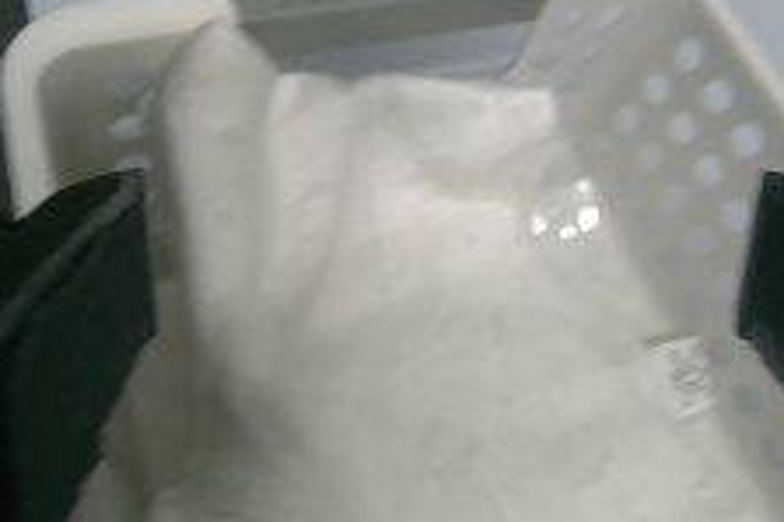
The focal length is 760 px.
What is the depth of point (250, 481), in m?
0.119
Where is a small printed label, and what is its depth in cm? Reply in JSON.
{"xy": [677, 355], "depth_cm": 21.6}
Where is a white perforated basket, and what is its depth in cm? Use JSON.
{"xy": [607, 26], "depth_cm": 21.2}
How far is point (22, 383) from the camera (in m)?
0.063
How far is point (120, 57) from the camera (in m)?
0.153
